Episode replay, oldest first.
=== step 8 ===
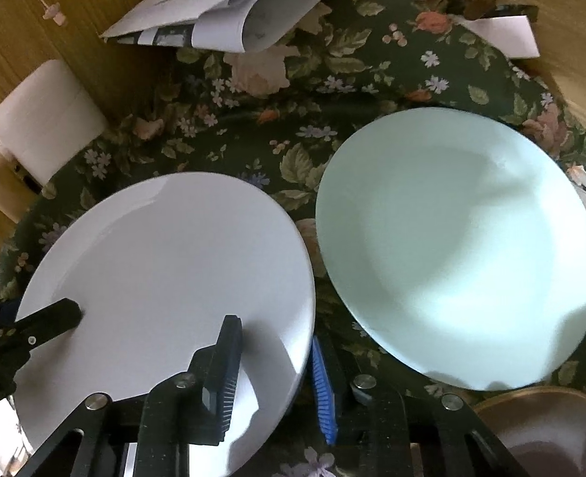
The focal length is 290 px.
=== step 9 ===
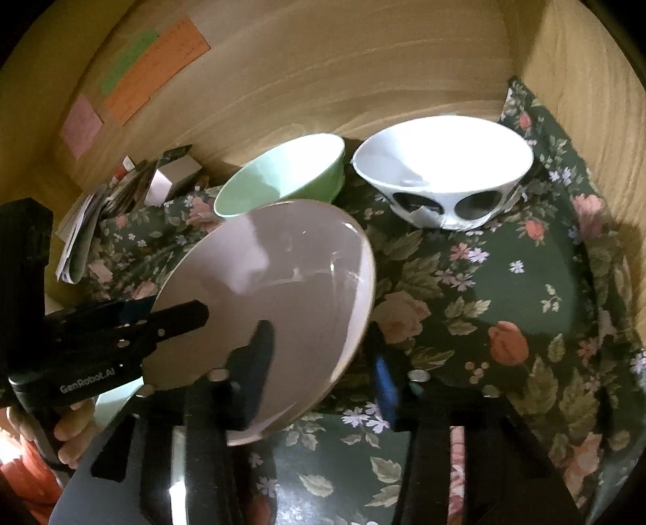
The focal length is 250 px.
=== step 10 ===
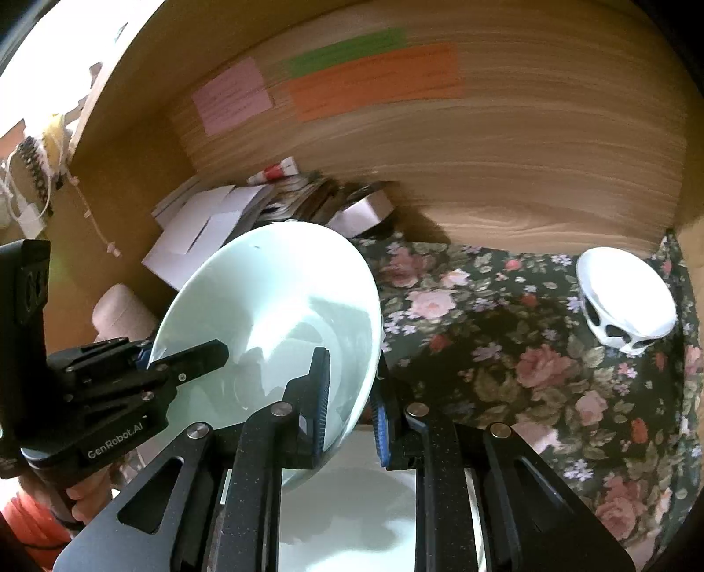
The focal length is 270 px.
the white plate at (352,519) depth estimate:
15.6 cm.
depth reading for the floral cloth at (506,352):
22.3 cm.
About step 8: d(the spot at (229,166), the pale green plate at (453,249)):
16.0 cm.
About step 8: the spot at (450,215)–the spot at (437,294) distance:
5.1 cm.
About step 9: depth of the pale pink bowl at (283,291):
17.5 cm.
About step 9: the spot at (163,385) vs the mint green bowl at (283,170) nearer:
The spot at (163,385).
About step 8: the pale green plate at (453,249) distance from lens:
14.3 cm.
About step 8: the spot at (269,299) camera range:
12.4 cm.
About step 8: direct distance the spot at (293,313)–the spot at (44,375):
16.4 cm.
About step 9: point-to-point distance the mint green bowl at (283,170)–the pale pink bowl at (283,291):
17.6 cm.
